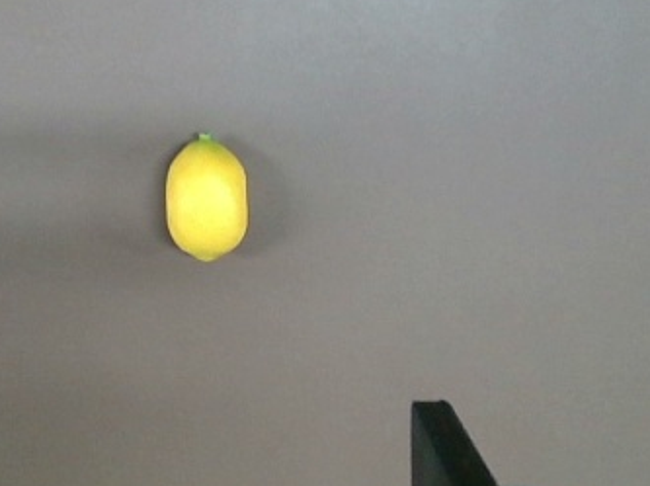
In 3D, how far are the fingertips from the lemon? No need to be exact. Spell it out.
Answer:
thirty-seven centimetres
